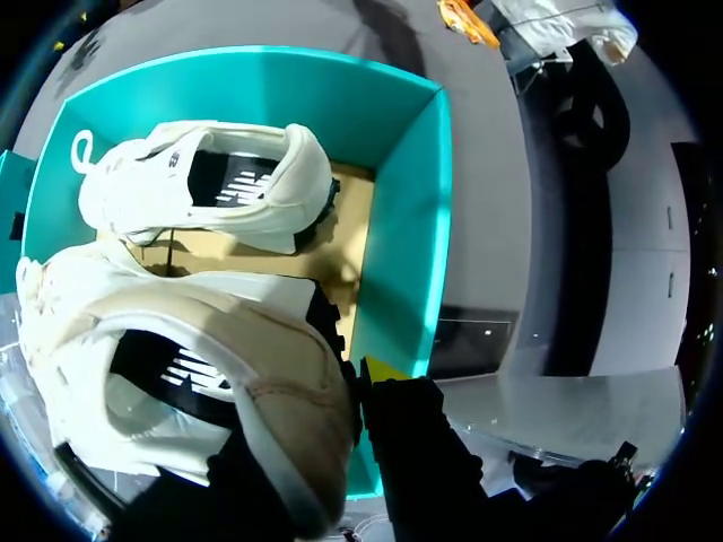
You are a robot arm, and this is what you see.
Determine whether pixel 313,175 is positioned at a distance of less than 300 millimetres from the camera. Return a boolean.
True
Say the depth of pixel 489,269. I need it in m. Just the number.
0.293
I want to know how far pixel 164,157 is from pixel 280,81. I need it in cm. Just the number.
9.6
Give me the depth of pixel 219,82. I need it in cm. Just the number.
11.4
